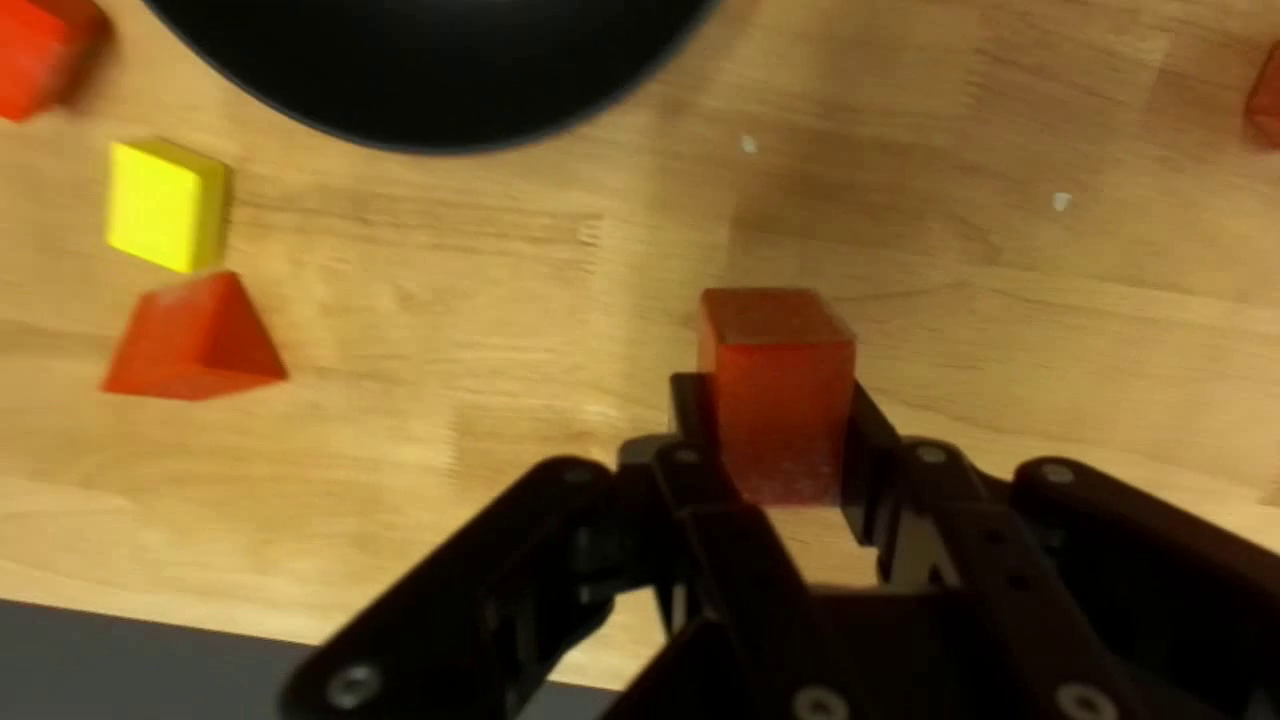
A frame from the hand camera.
**Question:** Need to know the nearer one: the red block at pixel (785, 400) or the red wedge at pixel (191, 344). Reply in plain English.
**Answer:** Going with the red block.

**Question:** How far off is the yellow block at pixel (161, 204) from the red wedge at pixel (191, 344)? Reply in plain English.
**Answer:** Roughly 4.7 cm in a straight line.

**Question:** the red block at pixel (785, 400), width
Reply in plain English.
**Answer:** I'd say 2.8 cm.

**Question:** Please report the distance between the lens and the yellow block at pixel (161, 204). Reply in plain English.
**Answer:** Estimated at 24.5 cm.

